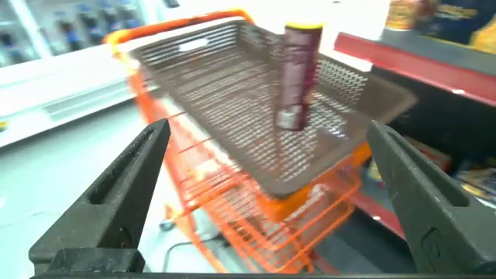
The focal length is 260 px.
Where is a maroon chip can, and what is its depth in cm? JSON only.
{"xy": [302, 35], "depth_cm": 36.8}
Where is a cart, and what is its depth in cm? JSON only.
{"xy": [233, 158], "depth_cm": 37.6}
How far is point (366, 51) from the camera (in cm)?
52.9
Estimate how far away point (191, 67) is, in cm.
65.2
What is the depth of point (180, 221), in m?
1.027
